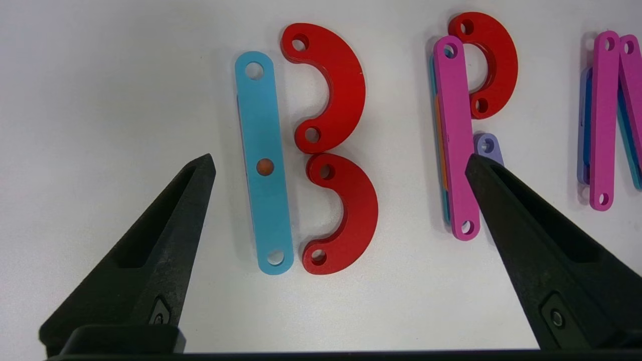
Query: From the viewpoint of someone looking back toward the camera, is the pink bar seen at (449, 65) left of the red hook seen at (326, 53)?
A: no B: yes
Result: B
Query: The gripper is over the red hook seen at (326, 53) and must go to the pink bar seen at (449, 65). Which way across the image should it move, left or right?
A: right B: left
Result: A
